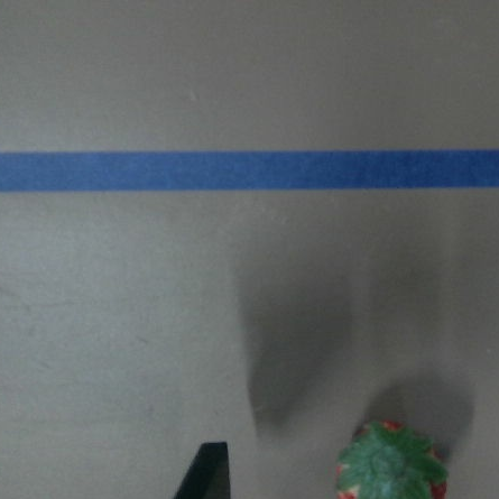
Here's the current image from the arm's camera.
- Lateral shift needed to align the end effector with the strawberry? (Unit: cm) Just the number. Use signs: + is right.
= 0.6
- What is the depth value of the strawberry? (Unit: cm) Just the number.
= 14.5
